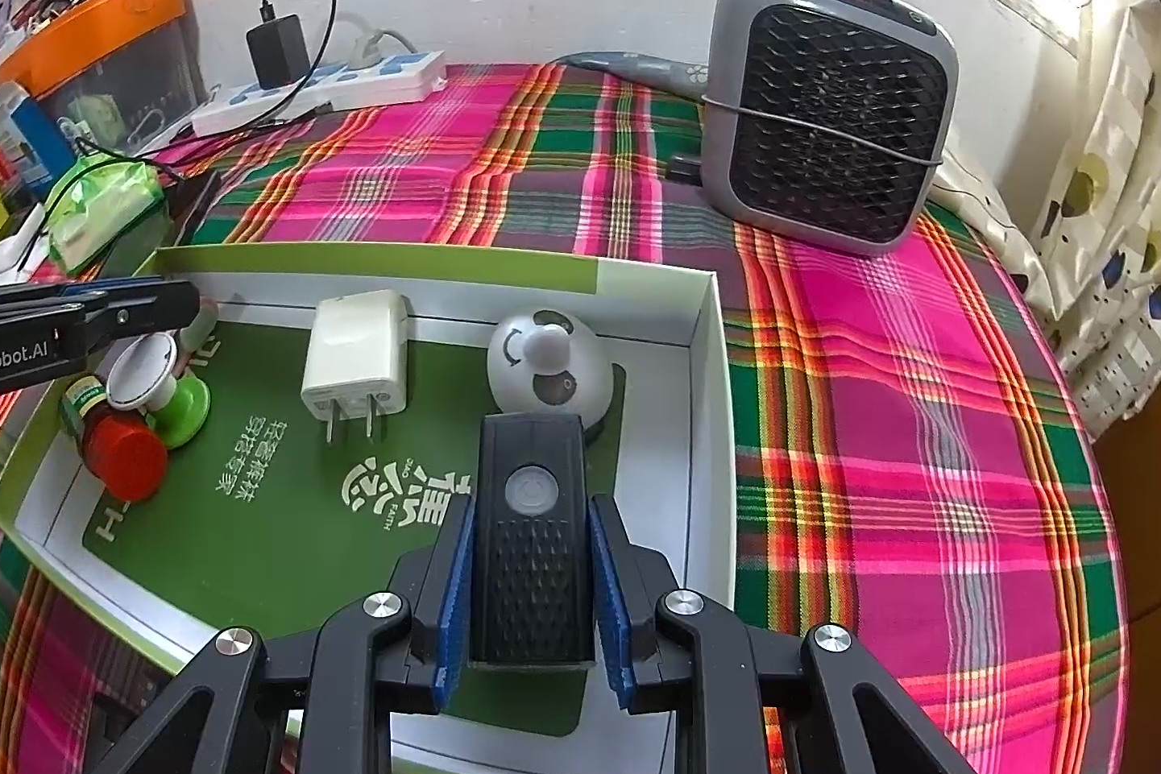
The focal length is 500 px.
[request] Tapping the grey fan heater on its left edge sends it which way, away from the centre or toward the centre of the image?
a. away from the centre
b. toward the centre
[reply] a
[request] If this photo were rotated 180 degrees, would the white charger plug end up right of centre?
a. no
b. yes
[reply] b
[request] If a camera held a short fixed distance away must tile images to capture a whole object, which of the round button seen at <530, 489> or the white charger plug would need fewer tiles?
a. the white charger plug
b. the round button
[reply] b
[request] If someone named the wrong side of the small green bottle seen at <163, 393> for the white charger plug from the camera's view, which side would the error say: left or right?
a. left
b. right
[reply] a
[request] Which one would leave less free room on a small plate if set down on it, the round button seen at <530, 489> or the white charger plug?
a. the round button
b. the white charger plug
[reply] b
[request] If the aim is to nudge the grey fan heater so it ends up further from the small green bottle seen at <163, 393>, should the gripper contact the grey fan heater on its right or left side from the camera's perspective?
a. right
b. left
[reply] b
